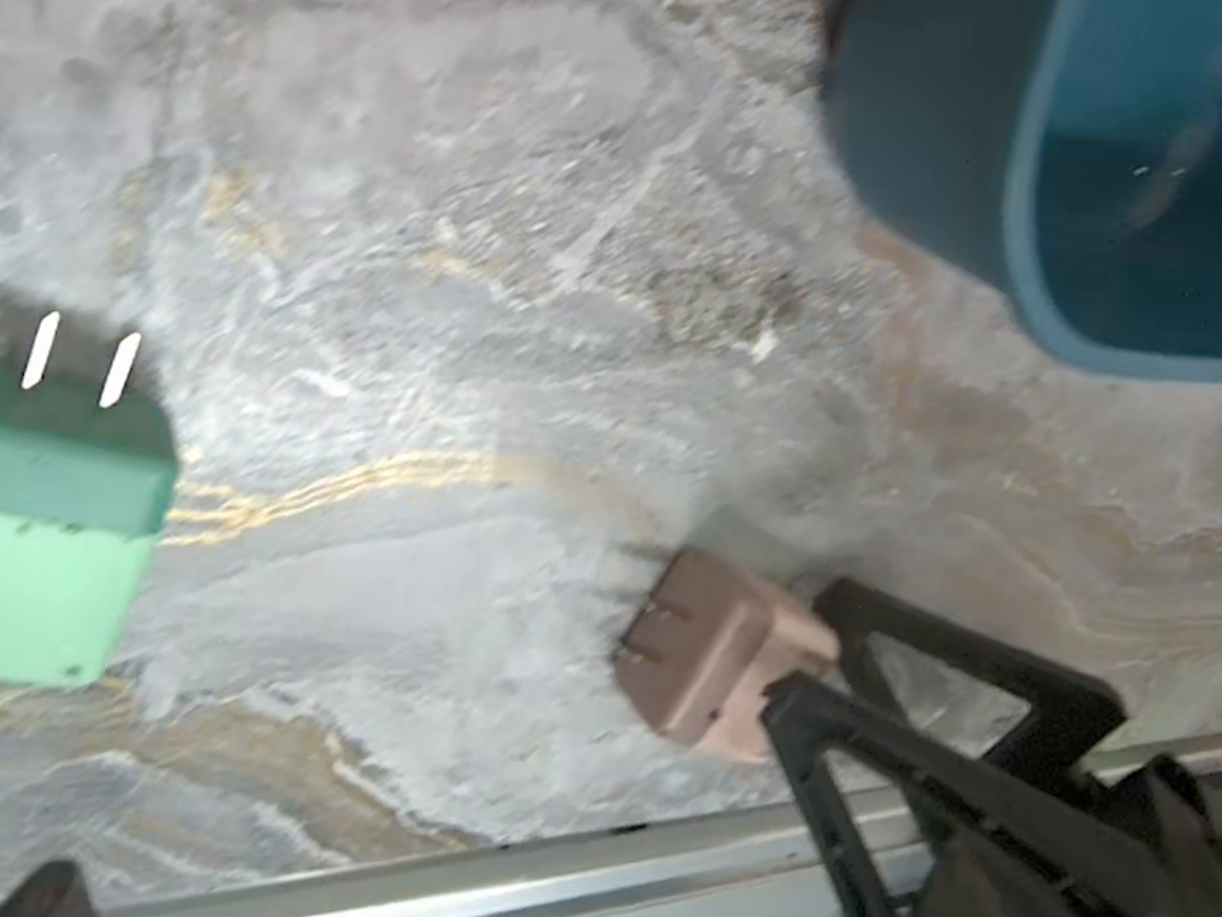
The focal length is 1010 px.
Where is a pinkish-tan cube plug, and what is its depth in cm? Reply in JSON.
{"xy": [723, 632], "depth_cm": 24.8}
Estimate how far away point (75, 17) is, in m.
0.16
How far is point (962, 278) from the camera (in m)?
0.27
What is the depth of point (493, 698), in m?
0.25
